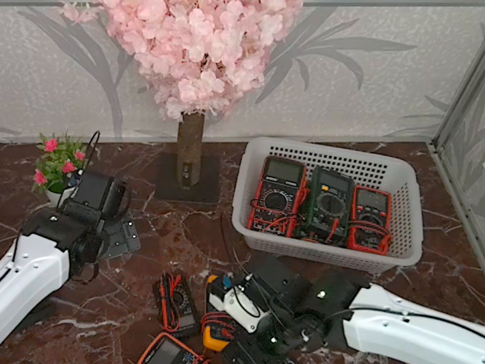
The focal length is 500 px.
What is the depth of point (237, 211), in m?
0.977
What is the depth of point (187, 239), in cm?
105.7
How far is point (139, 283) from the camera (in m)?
0.986
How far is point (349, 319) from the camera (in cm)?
54.7
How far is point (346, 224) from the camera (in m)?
1.000
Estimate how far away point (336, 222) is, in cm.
97.9
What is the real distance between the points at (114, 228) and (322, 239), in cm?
43.7
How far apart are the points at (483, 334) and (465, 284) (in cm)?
57.9
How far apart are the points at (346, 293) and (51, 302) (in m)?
0.586
